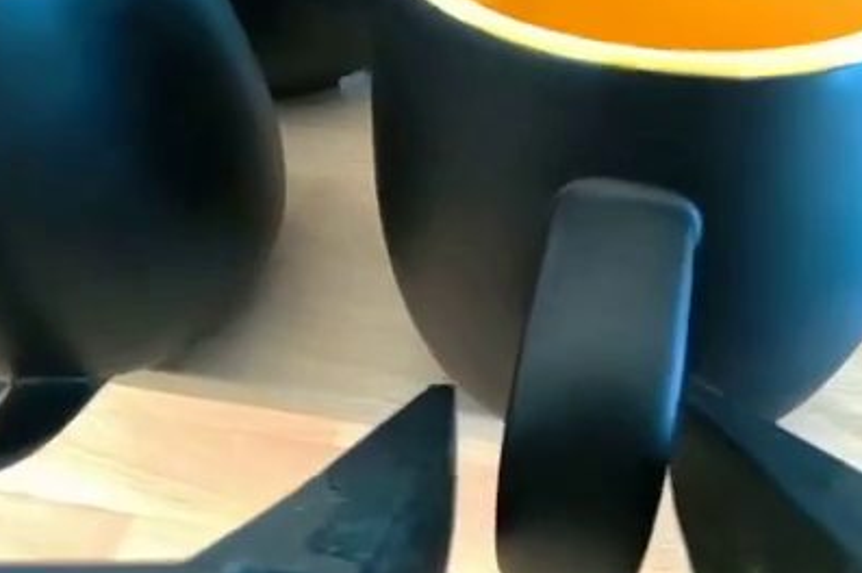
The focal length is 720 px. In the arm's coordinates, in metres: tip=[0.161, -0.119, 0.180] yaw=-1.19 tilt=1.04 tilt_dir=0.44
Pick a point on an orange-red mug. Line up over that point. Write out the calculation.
Orange-red mug: at (20, 161)
Where the gripper would land: (567, 415)
Error right in the image ≈ -0.091 m
Error up in the image ≈ 0.040 m
Image right, in the arm's axes = (cos(yaw), sin(yaw)) = (cos(-1.19), sin(-1.19)) = (0.372, -0.928)
Image up, in the arm's axes = (-sin(yaw), cos(yaw)) = (0.928, 0.372)
Move = error right · image right + error up · image up = -0.091 · (0.372, -0.928) + 0.040 · (0.928, 0.372) = (0.003, 0.099) m
Goal = tip + move = (0.161, -0.119) + (0.003, 0.099) = (0.164, -0.020) m
Distance to move = √(0.003² + 0.099²) = 0.099 m
Lined up before the move (within 0.02 m)? 0.099 ≥ 0.02, so no
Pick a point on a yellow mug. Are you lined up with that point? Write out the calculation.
Yellow mug: at (674, 98)
Where the gripper would land: (567, 415)
Error right in the image ≈ 0.016 m
Error up in the image ≈ 0.023 m
Image right, in the arm's axes = (cos(yaw), sin(yaw)) = (cos(-1.19), sin(-1.19)) = (0.372, -0.928)
Image up, in the arm's axes = (-sin(yaw), cos(yaw)) = (0.928, 0.372)
Move = error right · image right + error up · image up = 0.016 · (0.372, -0.928) + 0.023 · (0.928, 0.372) = (0.027, -0.006) m
Goal = tip + move = (0.161, -0.119) + (0.027, -0.006) = (0.188, -0.125) m
Distance to move = √(0.027² + (-0.006)²) = 0.028 m
Lined up (within 0.02 m)? 0.028 ≥ 0.02, so no
